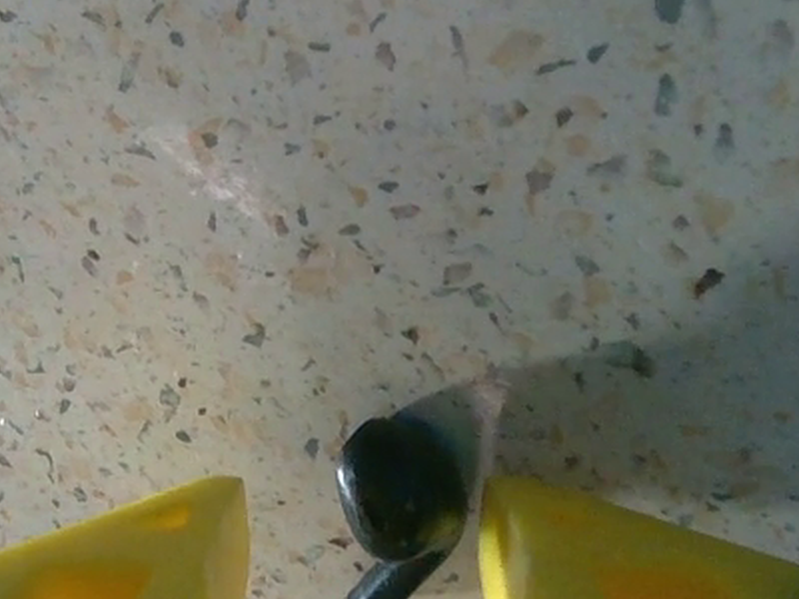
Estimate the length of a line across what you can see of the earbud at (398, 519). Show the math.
Real size ≈ 1.4 cm
Edges: (351, 523), (466, 514)
Size in the image = √((466 - 351)² + (523 - 514)²) = 115 px
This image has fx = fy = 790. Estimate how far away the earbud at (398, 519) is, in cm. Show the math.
Depth = focal length × real size / size in the image = 790 × 1.4 / 115 = 9.6 cm
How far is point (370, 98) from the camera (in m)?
0.084
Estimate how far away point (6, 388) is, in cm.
11.6
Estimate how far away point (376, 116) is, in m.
0.085
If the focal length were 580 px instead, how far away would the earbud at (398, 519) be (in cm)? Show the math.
Depth = focal length × real size / size in the image = 580 × 1.4 / 115 = 7.1 cm
